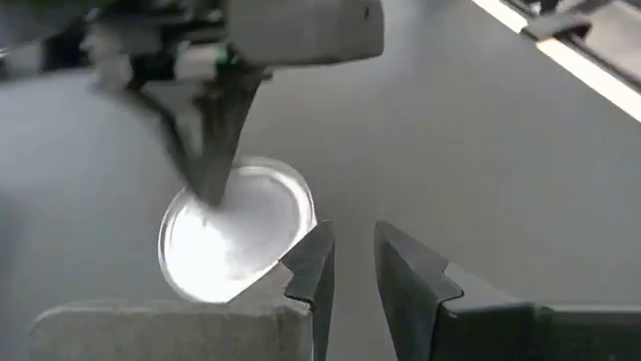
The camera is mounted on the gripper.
Question: What lateral offset separates the can located at (223, 244) from the gripper's fingertips (inches)?
Answer: 2.6 in left

Question: How far is it, along the gripper's heading, from the fingertips to the can located at (223, 244) (inches)?
Answer: about 2.6 in

